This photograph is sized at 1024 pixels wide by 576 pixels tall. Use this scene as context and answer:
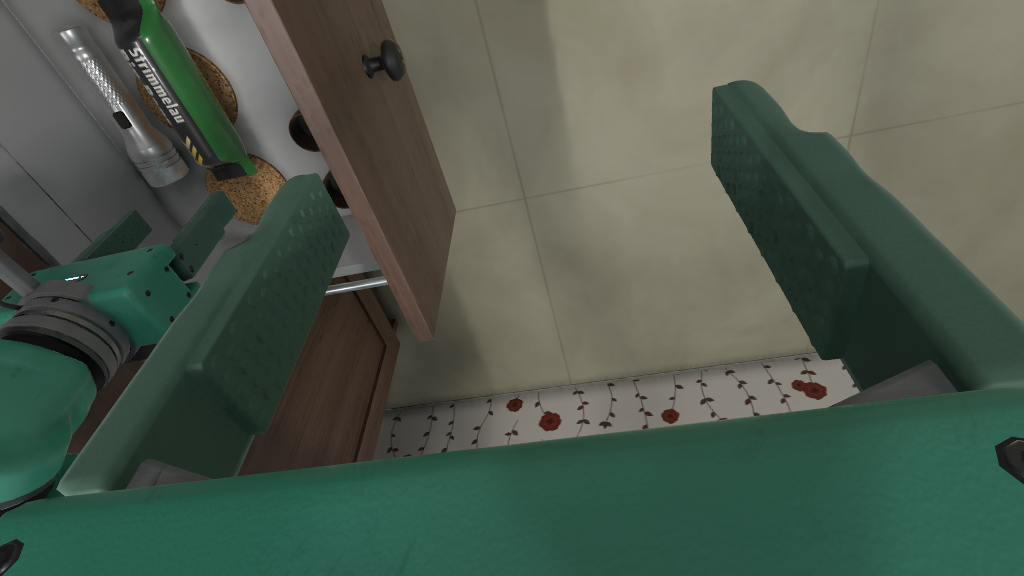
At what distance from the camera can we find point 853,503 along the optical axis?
0.130 ft

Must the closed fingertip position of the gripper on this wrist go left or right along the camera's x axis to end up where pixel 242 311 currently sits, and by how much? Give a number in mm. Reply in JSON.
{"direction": "left", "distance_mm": 54}

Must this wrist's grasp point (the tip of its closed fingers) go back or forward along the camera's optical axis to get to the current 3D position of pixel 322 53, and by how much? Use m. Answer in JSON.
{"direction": "forward", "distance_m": 0.232}

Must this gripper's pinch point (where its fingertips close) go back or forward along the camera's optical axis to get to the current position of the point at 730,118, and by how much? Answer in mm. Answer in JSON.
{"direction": "back", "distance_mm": 27}

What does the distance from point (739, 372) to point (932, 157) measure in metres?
0.618

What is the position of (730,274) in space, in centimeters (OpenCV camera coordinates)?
(48.2, -3.0, 115.1)

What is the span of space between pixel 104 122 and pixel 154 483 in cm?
68.1

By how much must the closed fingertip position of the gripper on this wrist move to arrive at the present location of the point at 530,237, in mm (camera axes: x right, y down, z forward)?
(39, -73, 951)

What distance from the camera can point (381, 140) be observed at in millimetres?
461

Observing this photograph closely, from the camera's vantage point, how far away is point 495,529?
4.4cm

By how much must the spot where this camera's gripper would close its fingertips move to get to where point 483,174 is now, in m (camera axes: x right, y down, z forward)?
(-0.055, -0.185, 0.855)

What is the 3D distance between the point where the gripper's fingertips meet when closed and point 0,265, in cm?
35.2

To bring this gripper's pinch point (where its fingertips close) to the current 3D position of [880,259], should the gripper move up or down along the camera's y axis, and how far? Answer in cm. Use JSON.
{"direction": "down", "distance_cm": 2.8}

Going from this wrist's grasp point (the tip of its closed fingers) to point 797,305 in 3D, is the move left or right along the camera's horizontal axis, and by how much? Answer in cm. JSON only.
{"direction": "right", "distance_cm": 5.2}

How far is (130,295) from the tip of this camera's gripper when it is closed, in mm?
301

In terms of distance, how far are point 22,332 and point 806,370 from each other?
1426mm

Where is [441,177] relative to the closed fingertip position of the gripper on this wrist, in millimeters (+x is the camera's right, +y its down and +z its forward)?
(-87, -103, 499)

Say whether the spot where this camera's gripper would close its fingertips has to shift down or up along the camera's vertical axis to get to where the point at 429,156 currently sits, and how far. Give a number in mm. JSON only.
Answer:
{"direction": "up", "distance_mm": 120}

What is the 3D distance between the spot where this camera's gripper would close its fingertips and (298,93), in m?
0.277

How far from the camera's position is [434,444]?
1.380m
